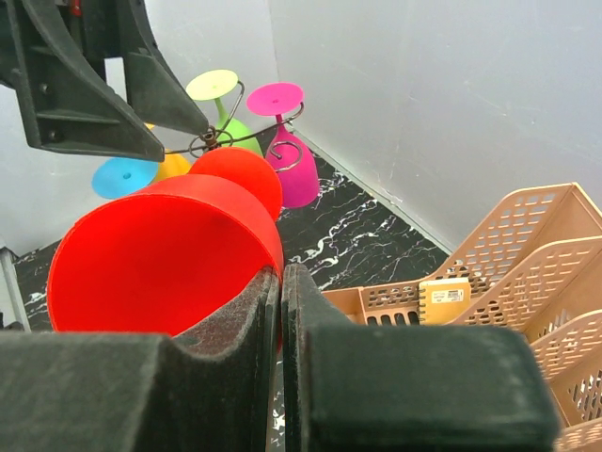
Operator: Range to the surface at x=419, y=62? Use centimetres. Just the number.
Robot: 59.7
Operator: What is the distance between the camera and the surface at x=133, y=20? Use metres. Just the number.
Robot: 0.289
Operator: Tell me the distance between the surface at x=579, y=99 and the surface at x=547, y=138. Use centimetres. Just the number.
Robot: 6.2
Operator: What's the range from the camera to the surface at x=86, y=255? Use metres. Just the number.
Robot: 0.143
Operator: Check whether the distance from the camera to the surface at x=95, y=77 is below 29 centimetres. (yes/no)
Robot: Yes.
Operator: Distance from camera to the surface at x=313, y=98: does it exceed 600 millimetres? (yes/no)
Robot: Yes.
